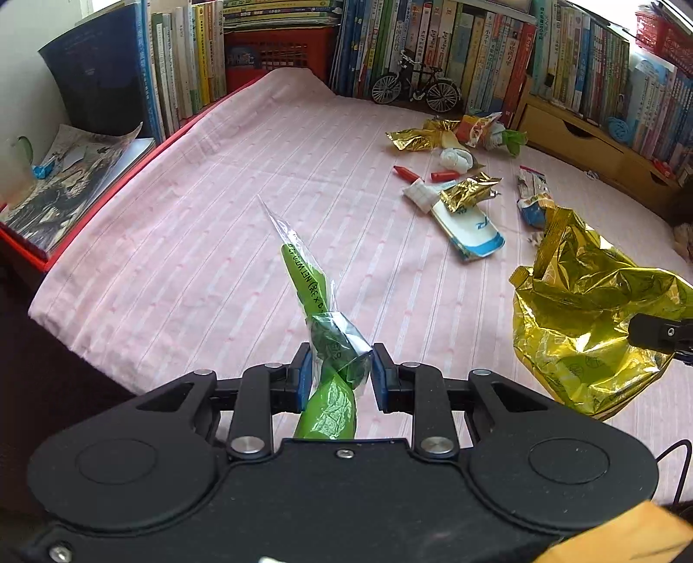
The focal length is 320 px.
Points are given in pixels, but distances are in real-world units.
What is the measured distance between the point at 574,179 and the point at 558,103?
16.2cm

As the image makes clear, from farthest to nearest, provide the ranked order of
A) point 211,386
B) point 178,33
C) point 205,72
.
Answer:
point 205,72, point 178,33, point 211,386

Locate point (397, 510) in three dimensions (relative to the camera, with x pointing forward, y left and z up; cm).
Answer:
(4.3, -0.9, -4.0)

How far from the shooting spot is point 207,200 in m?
0.351

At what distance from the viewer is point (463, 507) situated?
0.042 meters

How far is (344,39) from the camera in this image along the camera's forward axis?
18.91 inches

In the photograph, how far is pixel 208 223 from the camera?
329mm

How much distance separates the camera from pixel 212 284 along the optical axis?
284 millimetres

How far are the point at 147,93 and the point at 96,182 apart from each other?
147mm

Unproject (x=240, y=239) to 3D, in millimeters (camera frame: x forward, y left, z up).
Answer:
(318, 106, 35)

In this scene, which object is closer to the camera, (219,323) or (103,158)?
(219,323)

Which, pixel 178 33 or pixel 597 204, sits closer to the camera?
pixel 178 33

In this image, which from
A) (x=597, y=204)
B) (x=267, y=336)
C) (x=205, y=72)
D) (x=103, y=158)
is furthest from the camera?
(x=205, y=72)

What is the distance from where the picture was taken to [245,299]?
0.909 feet

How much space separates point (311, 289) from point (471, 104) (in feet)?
1.903

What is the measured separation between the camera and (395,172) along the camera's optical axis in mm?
402

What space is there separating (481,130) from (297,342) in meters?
0.402

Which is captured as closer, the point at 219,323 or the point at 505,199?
the point at 219,323

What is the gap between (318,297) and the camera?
0.157 metres

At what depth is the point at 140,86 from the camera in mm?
322

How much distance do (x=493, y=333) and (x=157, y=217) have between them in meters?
0.378

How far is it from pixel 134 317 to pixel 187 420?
249 mm

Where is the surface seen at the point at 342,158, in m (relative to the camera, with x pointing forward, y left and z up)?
(0.413, 0.003, 0.152)
